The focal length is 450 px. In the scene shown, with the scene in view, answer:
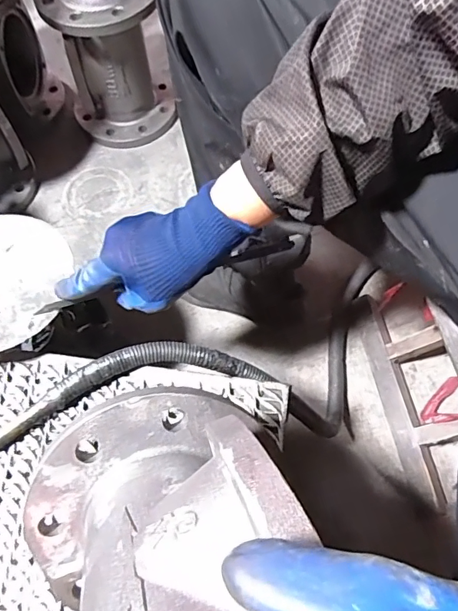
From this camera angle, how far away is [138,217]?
0.407 m

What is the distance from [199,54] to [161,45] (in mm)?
780

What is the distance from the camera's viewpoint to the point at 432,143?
0.326m

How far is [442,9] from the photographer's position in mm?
246

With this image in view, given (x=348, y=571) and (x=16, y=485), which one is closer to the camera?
(x=348, y=571)

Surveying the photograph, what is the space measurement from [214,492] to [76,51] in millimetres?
798

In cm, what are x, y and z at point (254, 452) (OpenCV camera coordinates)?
(1.2, 7.2, 21.3)

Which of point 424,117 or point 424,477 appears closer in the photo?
point 424,117

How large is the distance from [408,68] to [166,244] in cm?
19.8

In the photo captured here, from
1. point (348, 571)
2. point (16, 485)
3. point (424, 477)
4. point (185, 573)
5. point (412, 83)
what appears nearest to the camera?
point (348, 571)

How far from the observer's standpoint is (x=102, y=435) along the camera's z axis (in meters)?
0.291

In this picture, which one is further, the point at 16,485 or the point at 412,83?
the point at 16,485

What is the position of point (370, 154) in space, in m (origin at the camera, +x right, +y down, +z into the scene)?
(0.093, -0.097, 0.316)

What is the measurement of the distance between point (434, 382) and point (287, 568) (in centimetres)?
60.3

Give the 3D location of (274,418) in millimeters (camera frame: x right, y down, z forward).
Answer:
(43, 109, 423)

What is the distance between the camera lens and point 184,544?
194 millimetres

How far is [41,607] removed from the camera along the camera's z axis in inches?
13.74

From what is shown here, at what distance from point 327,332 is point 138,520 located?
1.667ft

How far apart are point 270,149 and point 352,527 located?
0.517 m

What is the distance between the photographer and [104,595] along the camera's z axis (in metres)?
0.197

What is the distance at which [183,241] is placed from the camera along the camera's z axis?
1.214 ft

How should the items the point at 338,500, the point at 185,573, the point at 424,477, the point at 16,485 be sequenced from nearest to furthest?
the point at 185,573 → the point at 16,485 → the point at 424,477 → the point at 338,500

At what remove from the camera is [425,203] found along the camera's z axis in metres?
0.357
